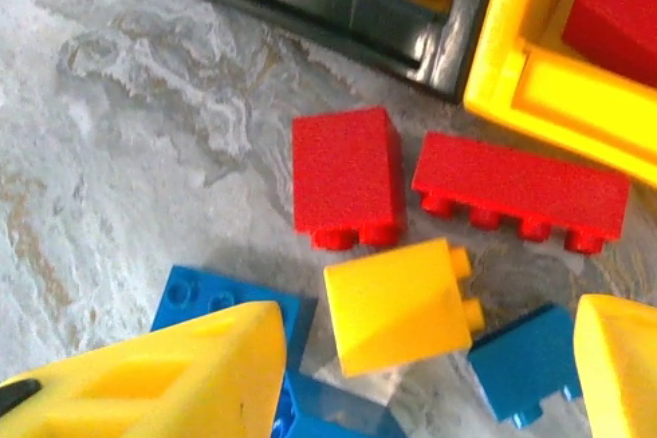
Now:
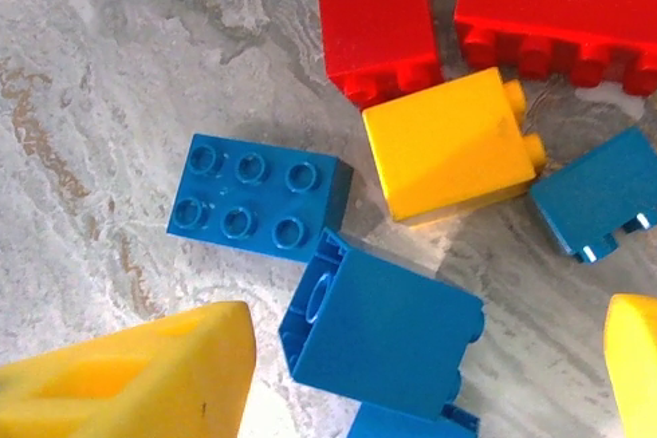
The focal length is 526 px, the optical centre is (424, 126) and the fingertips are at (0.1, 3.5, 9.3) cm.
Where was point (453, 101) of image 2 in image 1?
[405, 268]
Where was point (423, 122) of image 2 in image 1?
[376, 286]
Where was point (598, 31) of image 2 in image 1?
[539, 211]
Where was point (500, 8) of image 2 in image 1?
[454, 181]
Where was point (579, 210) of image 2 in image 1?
[509, 383]
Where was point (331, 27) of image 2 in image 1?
[303, 185]
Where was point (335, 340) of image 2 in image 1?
out of view
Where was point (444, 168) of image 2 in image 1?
[392, 331]
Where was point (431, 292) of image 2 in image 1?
out of view
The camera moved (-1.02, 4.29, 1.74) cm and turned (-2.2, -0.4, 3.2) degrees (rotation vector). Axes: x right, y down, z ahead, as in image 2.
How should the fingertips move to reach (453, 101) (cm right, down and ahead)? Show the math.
Same point in image 1: (405, 268)
Lens distortion: small
Without the rotation = (405, 268) rotated by (2.2, 0.4, -3.2) degrees = (416, 247)
Shift in y = 247 - 101 = 146 px
Pixels from centre = 247 - 126 = 121 px
Depth = (focal length · move down - pixels from centre · move ahead) / shift = (526 · 4.29 - 121 · 1.74) / 146 = (2256.54 - 210.54) / 146 = 2046 / 146 = 14.0 cm
Right of the camera = (x - centre x) · depth / focal length = (453 - 424) · 14.0 / 526 = 0.8 cm
Down from the camera = (y - centre y) · depth / focal length = (101 - 126) · 14.0 / 526 = -0.7 cm
From the fingertips = (right, down, depth) - fingertips = (0.8, -0.7, 14.0) - (0.1, 3.5, 9.3) = (0.7, -4.2, 4.7) cm
If I closed now, would that point be between the fingertips? no
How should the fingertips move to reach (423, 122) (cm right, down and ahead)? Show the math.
Same point in image 1: (376, 286)
Lens distortion: small
Without the rotation = (376, 286) rotated by (2.2, 0.4, -3.2) degrees = (389, 266)
Shift in y = 266 - 122 = 144 px
Pixels from centre = 266 - 126 = 140 px
Depth = (focal length · move down - pixels from centre · move ahead) / shift = (526 · 4.29 - 140 · 1.74) / 144 = (2256.54 - 243.6) / 144 = 2012.94 / 144 = 14.0 cm
Right of the camera = (x - centre x) · depth / focal length = (423 - 424) · 14.0 / 526 = 0.0 cm
Down from the camera = (y - centre y) · depth / focal length = (122 - 126) · 14.0 / 526 = -0.1 cm
From the fingertips = (right, down, depth) - fingertips = (0.0, -0.1, 14.0) - (0.1, 3.5, 9.3) = (-0.1, -3.6, 4.7) cm
If I closed now, would that point be between the fingertips? no
